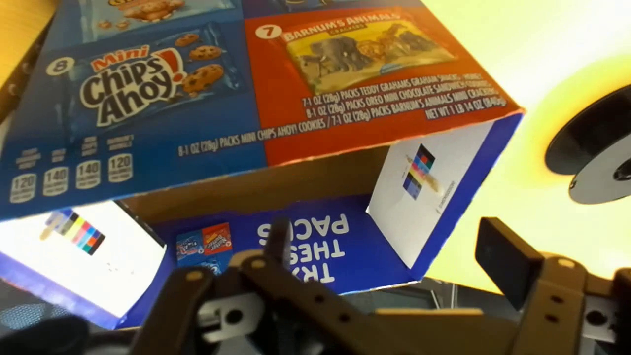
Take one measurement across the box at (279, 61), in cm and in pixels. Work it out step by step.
Physical size ≈ 23.4 cm
Edge pixels: (15, 114), (445, 28)
Size in the image = √((445 - 15)² + (114 - 28)²) = 439 px
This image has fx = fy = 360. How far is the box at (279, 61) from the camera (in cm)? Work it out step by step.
Depth = focal length · physical size / size in the image = 360 · 23.4 / 439 = 19.2 cm
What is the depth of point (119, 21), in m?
0.226
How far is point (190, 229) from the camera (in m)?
0.316
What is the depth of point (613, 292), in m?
0.110
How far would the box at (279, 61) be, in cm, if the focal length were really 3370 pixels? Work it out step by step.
Depth = focal length · physical size / size in the image = 3370 · 23.4 / 439 = 179.6 cm
